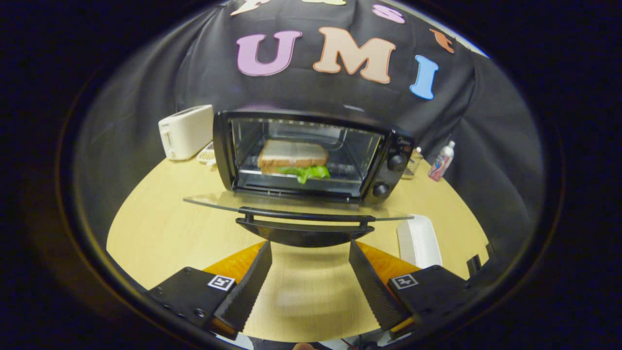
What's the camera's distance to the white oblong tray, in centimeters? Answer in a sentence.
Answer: The image puts the white oblong tray at a depth of 25.4cm.
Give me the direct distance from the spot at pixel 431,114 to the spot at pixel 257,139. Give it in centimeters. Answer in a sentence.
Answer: The direct distance between the spot at pixel 431,114 and the spot at pixel 257,139 works out to 87.4cm.
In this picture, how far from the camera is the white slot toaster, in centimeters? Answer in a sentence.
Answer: The camera depth at the white slot toaster is 32.4cm.
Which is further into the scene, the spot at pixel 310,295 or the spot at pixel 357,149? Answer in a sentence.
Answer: Of the spot at pixel 310,295 and the spot at pixel 357,149, the one with the larger depth is the spot at pixel 357,149.
